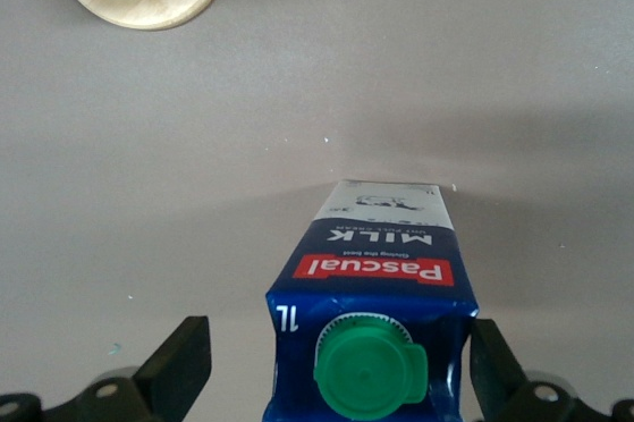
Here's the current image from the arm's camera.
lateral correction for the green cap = right
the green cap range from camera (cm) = 13.6
